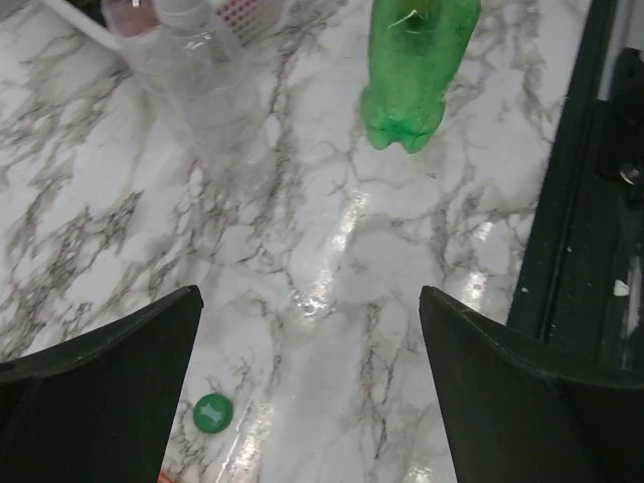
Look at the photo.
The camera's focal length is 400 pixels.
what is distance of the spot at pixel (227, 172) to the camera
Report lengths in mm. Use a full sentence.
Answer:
The picture puts the spot at pixel (227, 172) at a depth of 355 mm.
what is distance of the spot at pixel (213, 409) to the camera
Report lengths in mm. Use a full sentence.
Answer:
The picture puts the spot at pixel (213, 409) at a depth of 310 mm.
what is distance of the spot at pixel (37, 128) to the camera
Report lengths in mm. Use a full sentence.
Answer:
The picture puts the spot at pixel (37, 128) at a depth of 440 mm.
